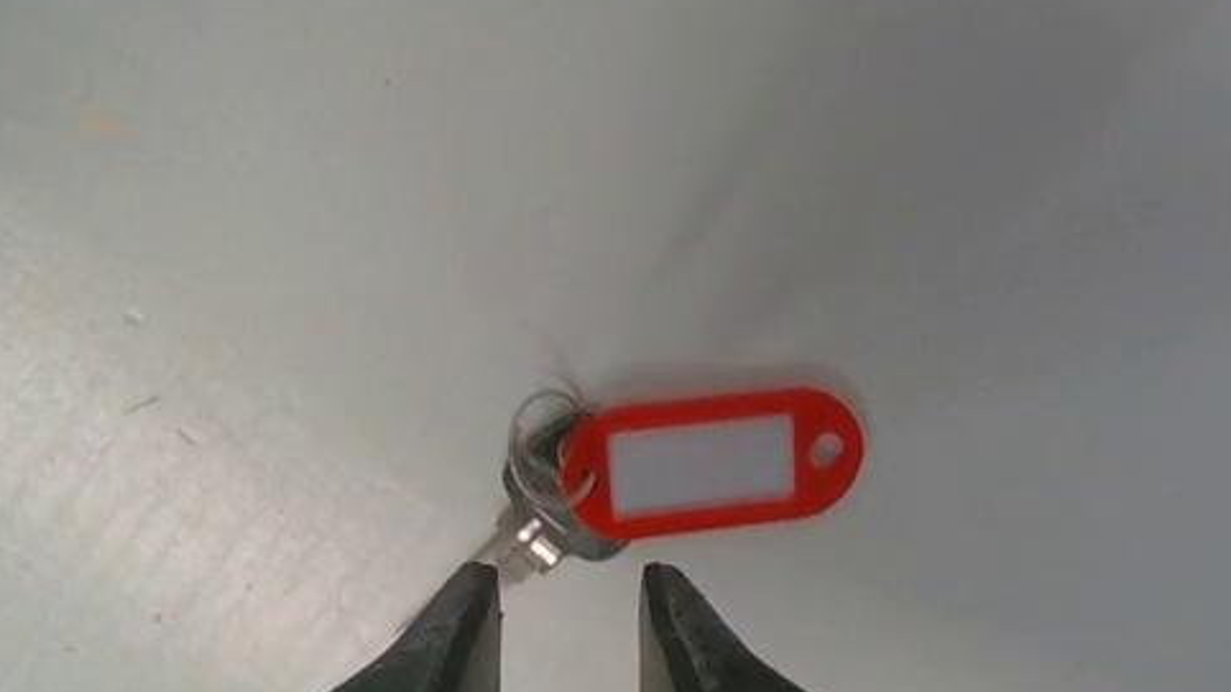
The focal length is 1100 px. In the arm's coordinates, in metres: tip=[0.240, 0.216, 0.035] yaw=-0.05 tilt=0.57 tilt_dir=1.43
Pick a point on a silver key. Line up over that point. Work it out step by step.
Silver key: at (542, 534)
Going straight down, the gripper lands at: (555, 507)
Gap right in the picture ~ -0.002 m
Gap up in the picture ~ -0.005 m
Picture right, in the arm's axes = (cos(yaw), sin(yaw)) = (cos(-0.05), sin(-0.05)) = (0.999, -0.050)
Picture up, in the arm's axes = (-sin(yaw), cos(yaw)) = (0.050, 0.999)
Move = gap right * picture right + gap up * picture up = -0.002 * (0.999, -0.050) + (-0.005) * (0.050, 0.999) = (-0.002, -0.005) m
Goal = tip + move = (0.240, 0.216) + (-0.002, -0.005) = (0.238, 0.211) m
Distance to move = sqrt((-0.002)**2 + (-0.005)**2) = 0.005 m
Lined up before moving (within 0.02 m)? 0.005 < 0.02, so yes
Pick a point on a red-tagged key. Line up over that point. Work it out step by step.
Red-tagged key: at (739, 458)
Going straight down, the gripper lands at: (555, 507)
Gap right in the picture ~ 0.030 m
Gap up in the picture ~ 0.007 m
Picture right, in the arm's axes = (cos(yaw), sin(yaw)) = (cos(-0.05), sin(-0.05)) = (0.999, -0.050)
Picture up, in the arm's axes = (-sin(yaw), cos(yaw)) = (0.050, 0.999)
Move = gap right * picture right + gap up * picture up = 0.030 * (0.999, -0.050) + 0.007 * (0.050, 0.999) = (0.030, 0.005) m
Goal = tip + move = (0.240, 0.216) + (0.030, 0.005) = (0.270, 0.221) m
Distance to move = sqrt(0.030**2 + 0.005**2) = 0.030 m
Lined up before moving (within 0.02 m)? 0.030 >= 0.02, so no
